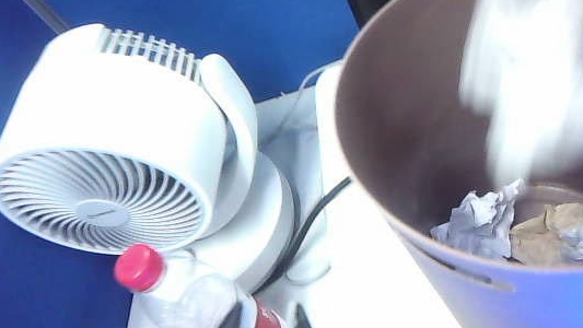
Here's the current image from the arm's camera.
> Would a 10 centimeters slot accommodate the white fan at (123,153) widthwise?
no
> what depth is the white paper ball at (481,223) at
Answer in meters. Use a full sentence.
From the lens, the white paper ball at (481,223) is about 0.40 meters away.
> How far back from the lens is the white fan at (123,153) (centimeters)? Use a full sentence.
Along the camera's viewing axis, the white fan at (123,153) is 41 centimeters out.
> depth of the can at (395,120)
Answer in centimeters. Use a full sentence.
The camera sees the can at (395,120) at a depth of 35 centimeters.
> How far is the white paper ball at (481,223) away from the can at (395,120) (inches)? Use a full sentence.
Measured in 3D, the distance from the white paper ball at (481,223) to the can at (395,120) is 5 inches.
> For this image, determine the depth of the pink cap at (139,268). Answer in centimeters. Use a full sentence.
The pink cap at (139,268) lies at roughly 37 centimeters from the camera.
